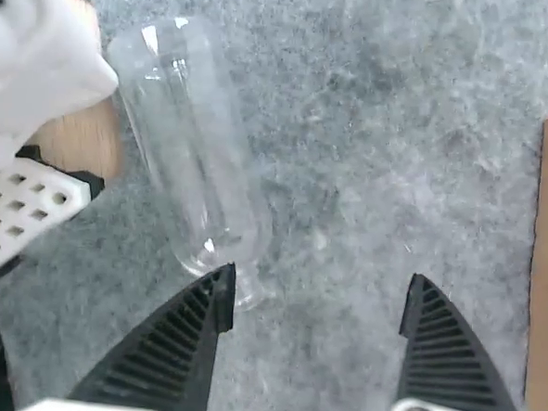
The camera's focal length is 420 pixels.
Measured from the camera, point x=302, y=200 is 20.2 cm away.
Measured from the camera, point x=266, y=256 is 20.0 cm away.
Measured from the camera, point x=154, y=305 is 19.3 cm away.
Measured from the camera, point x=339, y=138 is 20.4 cm away.
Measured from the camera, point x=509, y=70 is 21.5 cm away.
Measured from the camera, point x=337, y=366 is 20.6 cm away.
